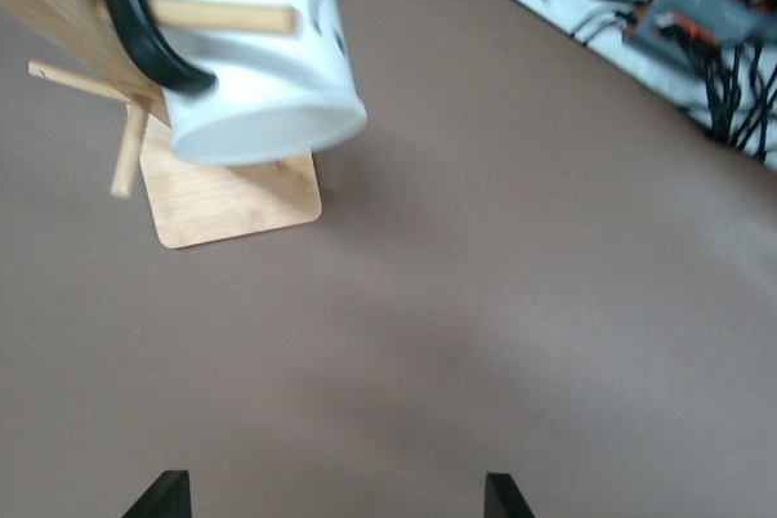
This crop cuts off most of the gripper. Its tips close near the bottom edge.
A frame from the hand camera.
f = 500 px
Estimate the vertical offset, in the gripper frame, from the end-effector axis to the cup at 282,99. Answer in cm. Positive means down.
-14
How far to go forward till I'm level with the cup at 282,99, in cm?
5
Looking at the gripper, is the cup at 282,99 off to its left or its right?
left
